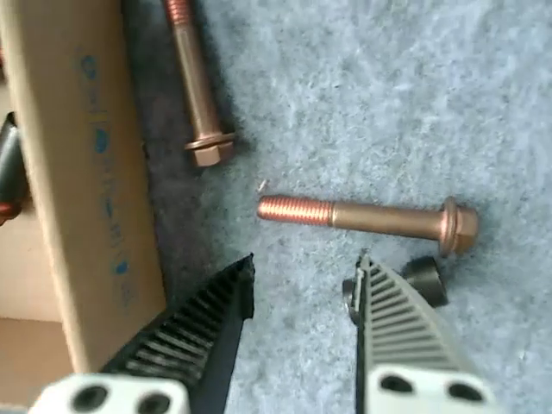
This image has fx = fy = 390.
<question>How far is point column 480, row 392 from where the picture was taken (metres)?</question>
<answer>About 0.070m.</answer>
<question>depth of point column 183, row 285
(Unit: metres)</question>
<answer>Around 0.173m.</answer>
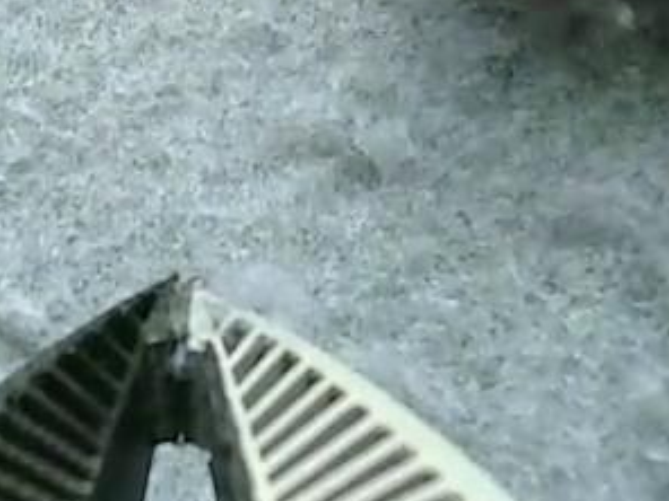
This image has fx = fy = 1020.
<question>How far is point column 44, row 321 from where the picture was taken (metres)?</question>
<answer>About 0.166m.</answer>
<question>depth of point column 498, row 215
(Unit: metres)</question>
<answer>Around 0.160m.</answer>
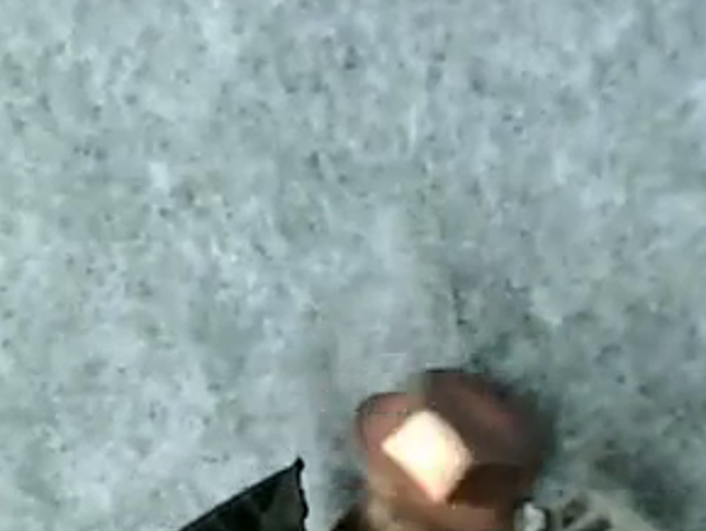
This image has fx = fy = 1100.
<question>How far is point column 135, row 135 from where the picture was taken (metres)?</question>
<answer>About 0.114m.</answer>
<question>depth of point column 183, row 466
(Unit: metres)</question>
<answer>Around 0.124m.</answer>
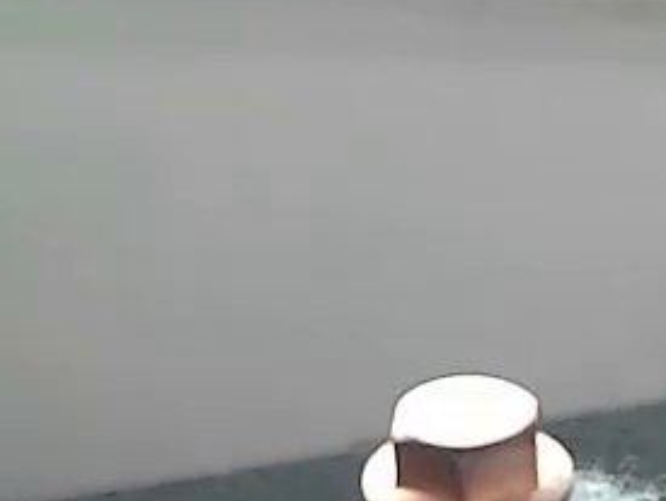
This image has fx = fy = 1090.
<question>How far is point column 233, row 202 from where the picture was taken (metres)?</question>
<answer>About 0.498m.</answer>
<question>depth of point column 37, row 439
(Unit: metres)</question>
<answer>Around 0.505m.</answer>
